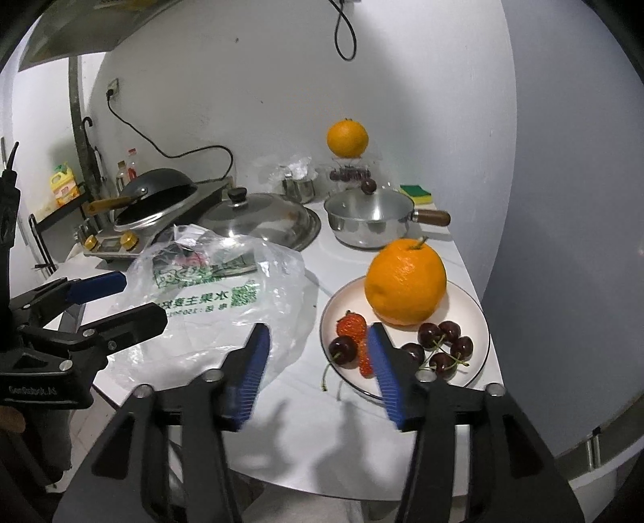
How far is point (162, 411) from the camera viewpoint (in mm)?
60

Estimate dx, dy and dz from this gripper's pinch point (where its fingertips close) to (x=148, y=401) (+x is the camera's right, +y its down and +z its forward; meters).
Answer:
(-0.057, 0.009, -0.072)

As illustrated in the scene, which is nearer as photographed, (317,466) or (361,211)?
(317,466)

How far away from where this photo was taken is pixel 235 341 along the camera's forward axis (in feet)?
0.936

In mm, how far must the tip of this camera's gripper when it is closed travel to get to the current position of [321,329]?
124

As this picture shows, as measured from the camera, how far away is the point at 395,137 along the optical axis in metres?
0.590

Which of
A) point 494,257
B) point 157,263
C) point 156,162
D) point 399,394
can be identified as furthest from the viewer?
point 156,162

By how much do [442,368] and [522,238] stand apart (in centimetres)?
37.1

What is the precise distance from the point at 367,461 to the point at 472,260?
769mm

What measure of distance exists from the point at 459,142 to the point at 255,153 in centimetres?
60.2

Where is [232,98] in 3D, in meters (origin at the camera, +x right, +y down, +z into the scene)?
(-0.264, -0.507, 0.606)

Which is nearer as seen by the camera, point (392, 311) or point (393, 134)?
point (392, 311)

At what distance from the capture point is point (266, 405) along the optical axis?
0.699 feet

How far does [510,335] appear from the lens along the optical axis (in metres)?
0.398

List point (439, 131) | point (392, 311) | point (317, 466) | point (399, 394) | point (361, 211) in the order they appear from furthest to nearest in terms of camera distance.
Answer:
1. point (439, 131)
2. point (361, 211)
3. point (392, 311)
4. point (317, 466)
5. point (399, 394)

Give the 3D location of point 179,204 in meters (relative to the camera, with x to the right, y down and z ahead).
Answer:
(-0.337, -0.144, 0.522)

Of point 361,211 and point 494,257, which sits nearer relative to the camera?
point 361,211

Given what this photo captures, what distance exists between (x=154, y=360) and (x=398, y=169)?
0.700m

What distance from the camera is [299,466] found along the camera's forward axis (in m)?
0.159

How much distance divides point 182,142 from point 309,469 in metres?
0.956

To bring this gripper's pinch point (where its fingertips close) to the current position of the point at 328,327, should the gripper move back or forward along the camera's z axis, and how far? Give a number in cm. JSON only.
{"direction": "forward", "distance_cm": 13.1}

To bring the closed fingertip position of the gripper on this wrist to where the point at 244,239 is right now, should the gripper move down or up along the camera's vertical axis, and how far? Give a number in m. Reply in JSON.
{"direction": "up", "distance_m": 0.071}

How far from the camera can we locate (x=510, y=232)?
16.53 inches

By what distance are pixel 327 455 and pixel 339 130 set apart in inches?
21.80

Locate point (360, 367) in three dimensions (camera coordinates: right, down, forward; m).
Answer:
(0.040, 0.099, 0.219)

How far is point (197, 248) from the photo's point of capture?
38.7 centimetres

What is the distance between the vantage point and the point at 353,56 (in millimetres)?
477
